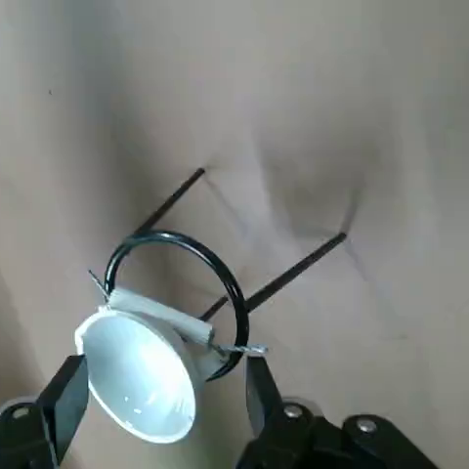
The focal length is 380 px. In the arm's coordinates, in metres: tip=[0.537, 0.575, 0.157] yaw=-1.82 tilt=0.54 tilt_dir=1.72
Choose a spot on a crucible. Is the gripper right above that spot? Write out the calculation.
Crucible: at (138, 379)
Spot straight below the gripper: (180, 355)
Offset right in the image ≈ -0.023 m
Offset up in the image ≈ -0.021 m
Image right, in the arm's axes = (cos(yaw), sin(yaw)) = (cos(-1.82), sin(-1.82)) = (-0.247, -0.969)
Image up, in the arm's axes = (-sin(yaw), cos(yaw)) = (0.969, -0.247)
Move = offset right × image right + offset up × image up = -0.023 × (-0.247, -0.969) + (-0.021) × (0.969, -0.247) = (-0.015, 0.027) m
New position = tip + move = (0.537, 0.575) + (-0.015, 0.027) = (0.522, 0.602) m
Length of the move = √((-0.015)² + 0.027²) = 0.031 m
Lined up (within 0.02 m)? 0.031 ≥ 0.02, so no
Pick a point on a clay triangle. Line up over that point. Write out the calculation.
Clay triangle: at (160, 311)
Spot straight below the gripper: (180, 355)
Offset right in the image ≈ -0.018 m
Offset up in the image ≈ 0.010 m
Image right, in the arm's axes = (cos(yaw), sin(yaw)) = (cos(-1.82), sin(-1.82)) = (-0.247, -0.969)
Image up, in the arm's axes = (-sin(yaw), cos(yaw)) = (0.969, -0.247)
Move = offset right × image right + offset up × image up = -0.018 × (-0.247, -0.969) + 0.010 × (0.969, -0.247) = (0.014, 0.015) m
New position = tip + move = (0.537, 0.575) + (0.014, 0.015) = (0.551, 0.590) m
Length of the move = √(0.014² + 0.015²) = 0.021 m
Already lined up (within 0.02 m)? 0.021 ≥ 0.02, so no
